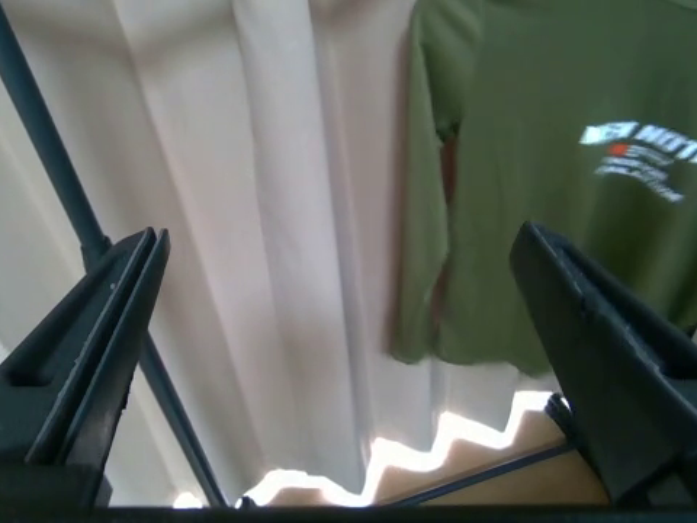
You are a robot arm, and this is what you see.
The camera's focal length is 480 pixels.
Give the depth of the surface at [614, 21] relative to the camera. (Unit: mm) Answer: 428
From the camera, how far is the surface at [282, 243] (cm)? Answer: 59.3
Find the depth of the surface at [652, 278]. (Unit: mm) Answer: 538
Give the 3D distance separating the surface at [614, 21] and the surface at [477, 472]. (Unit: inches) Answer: 35.3
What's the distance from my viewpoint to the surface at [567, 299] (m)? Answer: 0.136
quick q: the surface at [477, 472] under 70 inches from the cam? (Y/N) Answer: Y
